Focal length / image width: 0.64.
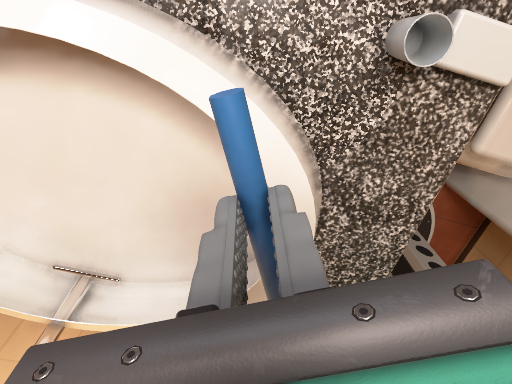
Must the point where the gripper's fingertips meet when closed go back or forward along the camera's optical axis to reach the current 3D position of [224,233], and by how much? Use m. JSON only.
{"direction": "back", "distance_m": 0.035}

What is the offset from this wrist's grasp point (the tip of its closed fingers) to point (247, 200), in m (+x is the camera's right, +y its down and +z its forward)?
(-0.004, -0.004, -0.010)

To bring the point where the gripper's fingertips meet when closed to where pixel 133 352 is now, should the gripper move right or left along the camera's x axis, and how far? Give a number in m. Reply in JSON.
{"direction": "left", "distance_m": 0.027}

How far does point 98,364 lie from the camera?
0.072 meters

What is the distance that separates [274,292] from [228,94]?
107mm

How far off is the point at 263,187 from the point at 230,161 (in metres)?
0.020

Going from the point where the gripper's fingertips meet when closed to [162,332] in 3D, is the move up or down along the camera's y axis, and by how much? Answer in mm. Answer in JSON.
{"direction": "down", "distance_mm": 24}

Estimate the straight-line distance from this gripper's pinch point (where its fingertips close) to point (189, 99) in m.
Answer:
0.272

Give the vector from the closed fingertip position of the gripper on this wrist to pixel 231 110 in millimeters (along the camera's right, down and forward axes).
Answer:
(-10, -41, -29)

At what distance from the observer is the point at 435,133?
58.0cm

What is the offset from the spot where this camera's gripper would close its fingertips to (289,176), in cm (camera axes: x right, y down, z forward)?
(4.6, -2.9, 29.3)

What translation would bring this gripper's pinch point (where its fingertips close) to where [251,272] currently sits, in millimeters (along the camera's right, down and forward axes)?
(-10, 157, 514)

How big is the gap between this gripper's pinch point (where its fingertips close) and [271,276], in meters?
0.039

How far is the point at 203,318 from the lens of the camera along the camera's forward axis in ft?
0.251

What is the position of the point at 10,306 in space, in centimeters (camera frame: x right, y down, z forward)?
(-43.2, 20.1, 58.3)

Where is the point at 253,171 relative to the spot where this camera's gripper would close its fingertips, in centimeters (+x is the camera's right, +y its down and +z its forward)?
(-0.2, -1.7, -1.6)

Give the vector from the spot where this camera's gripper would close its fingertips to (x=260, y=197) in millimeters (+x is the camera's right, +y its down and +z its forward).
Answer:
(2, -5, -10)

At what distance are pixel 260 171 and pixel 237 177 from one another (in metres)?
0.011

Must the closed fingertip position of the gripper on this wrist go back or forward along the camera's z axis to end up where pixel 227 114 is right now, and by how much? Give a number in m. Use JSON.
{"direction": "back", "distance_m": 0.028}

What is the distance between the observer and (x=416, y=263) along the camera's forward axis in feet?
3.791
